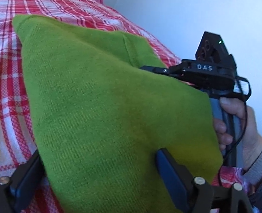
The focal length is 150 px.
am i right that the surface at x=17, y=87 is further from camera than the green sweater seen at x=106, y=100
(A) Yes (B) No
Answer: A
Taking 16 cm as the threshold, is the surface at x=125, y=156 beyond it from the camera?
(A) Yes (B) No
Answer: B
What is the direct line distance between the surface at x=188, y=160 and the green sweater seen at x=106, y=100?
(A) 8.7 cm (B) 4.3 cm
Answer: A
